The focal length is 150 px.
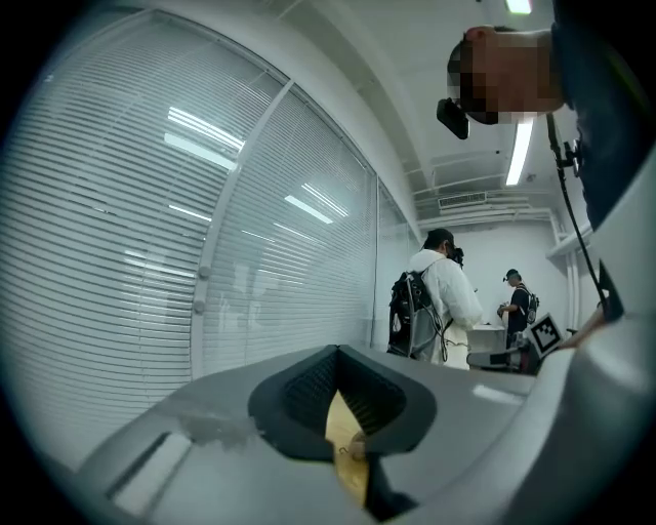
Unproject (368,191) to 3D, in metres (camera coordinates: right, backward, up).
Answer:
(0.330, -1.294, 0.680)

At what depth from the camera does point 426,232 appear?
3.103 meters

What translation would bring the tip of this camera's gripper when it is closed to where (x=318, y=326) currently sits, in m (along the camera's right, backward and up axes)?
(-0.080, -0.666, -0.263)

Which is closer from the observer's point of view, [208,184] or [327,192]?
[208,184]

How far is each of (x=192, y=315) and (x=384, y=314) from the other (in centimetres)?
142.0

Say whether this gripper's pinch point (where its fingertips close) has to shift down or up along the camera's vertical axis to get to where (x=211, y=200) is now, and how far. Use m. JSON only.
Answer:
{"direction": "up", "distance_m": 0.275}

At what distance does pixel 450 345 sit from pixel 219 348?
1033 mm

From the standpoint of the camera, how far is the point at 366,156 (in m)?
1.245

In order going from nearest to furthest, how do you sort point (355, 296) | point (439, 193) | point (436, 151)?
1. point (355, 296)
2. point (436, 151)
3. point (439, 193)

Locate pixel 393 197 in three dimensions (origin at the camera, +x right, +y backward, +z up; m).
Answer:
(0.746, -1.720, 0.844)

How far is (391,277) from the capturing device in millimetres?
1554

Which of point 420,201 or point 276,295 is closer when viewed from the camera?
point 276,295

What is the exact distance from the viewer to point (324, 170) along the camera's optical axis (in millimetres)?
873

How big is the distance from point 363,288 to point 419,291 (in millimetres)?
438

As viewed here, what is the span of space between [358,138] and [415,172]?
188.6 cm

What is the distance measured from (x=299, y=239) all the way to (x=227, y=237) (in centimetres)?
32.4

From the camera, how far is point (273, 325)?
0.584m

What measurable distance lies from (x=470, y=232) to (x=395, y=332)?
3.258 m

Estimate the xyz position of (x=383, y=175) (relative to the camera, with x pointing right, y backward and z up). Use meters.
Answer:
(0.584, -1.544, 1.021)

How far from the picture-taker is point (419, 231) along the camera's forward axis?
302.9cm

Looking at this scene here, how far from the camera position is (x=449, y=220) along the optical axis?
2.505 meters

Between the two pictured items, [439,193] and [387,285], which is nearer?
[387,285]

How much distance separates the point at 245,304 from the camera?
506 mm

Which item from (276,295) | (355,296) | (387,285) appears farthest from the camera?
(387,285)

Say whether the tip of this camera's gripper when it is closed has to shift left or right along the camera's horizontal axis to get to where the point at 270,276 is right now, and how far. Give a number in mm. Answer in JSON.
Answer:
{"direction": "left", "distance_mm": 255}

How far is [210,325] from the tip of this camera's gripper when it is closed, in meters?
0.515

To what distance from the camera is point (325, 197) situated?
86.6cm
